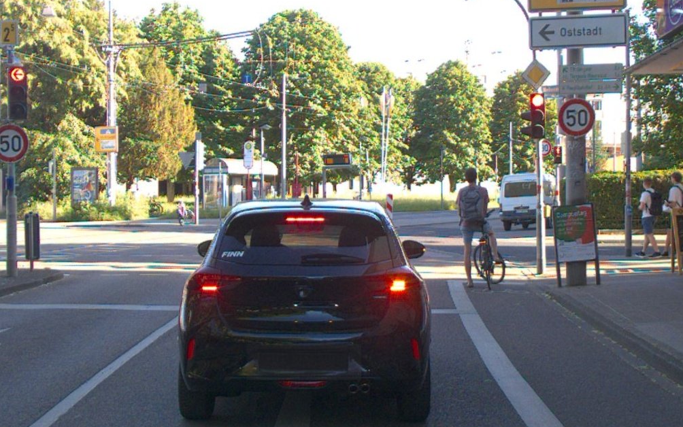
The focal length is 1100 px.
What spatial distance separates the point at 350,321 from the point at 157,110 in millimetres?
56621

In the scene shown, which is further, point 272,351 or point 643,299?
point 643,299

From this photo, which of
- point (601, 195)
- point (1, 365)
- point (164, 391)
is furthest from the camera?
point (601, 195)

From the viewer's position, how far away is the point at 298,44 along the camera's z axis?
74573 mm

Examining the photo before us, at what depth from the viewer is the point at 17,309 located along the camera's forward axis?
1402 centimetres

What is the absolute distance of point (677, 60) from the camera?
55.5 feet

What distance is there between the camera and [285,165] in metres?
76.4

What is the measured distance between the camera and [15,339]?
1122 centimetres

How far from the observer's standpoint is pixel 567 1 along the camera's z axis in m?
17.5

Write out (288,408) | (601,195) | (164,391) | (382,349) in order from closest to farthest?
(382,349) < (288,408) < (164,391) < (601,195)

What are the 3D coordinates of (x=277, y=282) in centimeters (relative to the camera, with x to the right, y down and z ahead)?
(-40, 41, 695)

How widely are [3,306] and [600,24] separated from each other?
9.89m

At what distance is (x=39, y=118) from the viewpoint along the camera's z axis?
2428 inches

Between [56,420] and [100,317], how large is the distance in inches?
228

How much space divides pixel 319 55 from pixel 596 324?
6310 centimetres

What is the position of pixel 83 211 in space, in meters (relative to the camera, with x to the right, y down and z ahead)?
(-13.09, -0.12, 55.76)

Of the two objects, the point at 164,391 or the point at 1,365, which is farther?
the point at 1,365

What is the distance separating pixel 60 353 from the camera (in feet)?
34.4

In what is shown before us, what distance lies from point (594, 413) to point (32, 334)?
631 centimetres

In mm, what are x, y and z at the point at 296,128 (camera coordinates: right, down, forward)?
(-3141, -5592, 75987)

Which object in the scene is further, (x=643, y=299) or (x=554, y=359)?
(x=643, y=299)

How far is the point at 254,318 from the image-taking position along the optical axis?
6.99 m

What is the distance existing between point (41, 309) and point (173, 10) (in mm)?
64918
